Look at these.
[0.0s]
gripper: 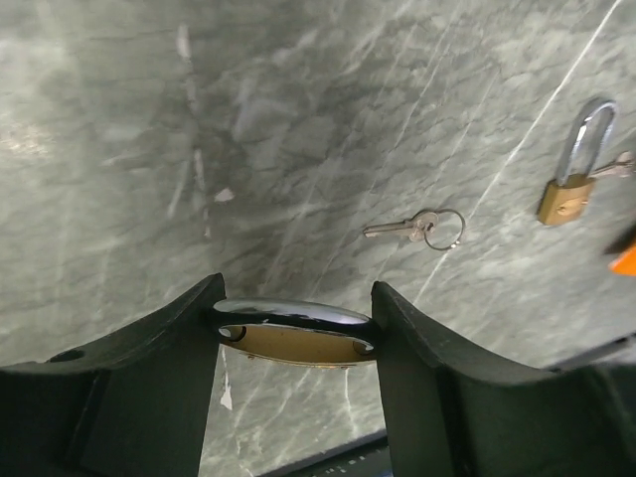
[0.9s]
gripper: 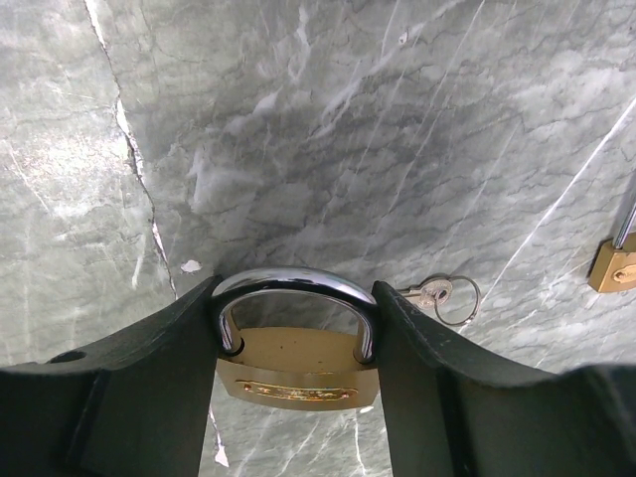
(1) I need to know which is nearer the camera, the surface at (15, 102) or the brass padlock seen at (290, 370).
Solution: the surface at (15, 102)
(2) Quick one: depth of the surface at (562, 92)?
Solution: 13.7 cm
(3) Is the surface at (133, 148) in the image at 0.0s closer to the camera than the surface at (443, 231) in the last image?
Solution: yes
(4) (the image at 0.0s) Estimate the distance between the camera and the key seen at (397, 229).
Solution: 20.4 cm
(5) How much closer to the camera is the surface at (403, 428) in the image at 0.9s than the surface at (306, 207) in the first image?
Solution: 8.3 cm
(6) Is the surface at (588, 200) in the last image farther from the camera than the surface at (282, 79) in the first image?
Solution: yes
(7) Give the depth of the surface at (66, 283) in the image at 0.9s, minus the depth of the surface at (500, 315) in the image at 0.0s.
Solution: -16.8 cm
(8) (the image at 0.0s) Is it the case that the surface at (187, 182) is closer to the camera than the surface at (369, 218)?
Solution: yes
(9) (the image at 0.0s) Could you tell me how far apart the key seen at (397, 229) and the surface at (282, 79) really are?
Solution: 9.9 cm
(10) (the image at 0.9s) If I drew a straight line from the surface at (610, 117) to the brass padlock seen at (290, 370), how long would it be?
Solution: 15.4 cm
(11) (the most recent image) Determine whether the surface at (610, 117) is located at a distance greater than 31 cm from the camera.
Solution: no
